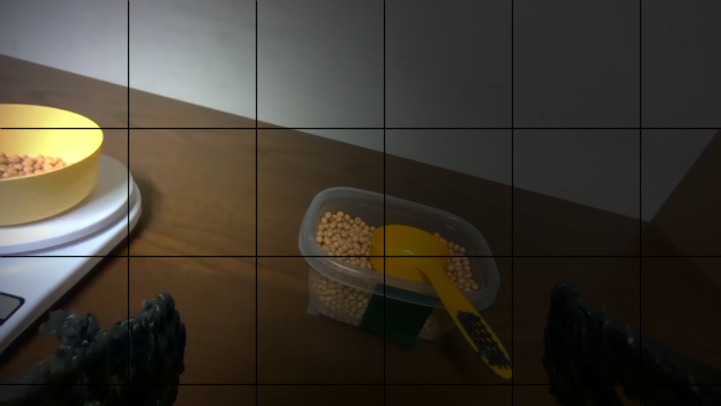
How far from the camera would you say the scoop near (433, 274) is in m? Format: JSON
{"estimate_m": 0.262}
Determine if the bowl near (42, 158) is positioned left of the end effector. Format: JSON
{"estimate": true}
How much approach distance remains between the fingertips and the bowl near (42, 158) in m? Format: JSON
{"estimate_m": 0.218}
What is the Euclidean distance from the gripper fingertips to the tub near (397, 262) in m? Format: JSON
{"estimate_m": 0.185}
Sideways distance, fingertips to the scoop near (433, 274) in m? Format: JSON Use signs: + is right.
{"right_m": 0.054}
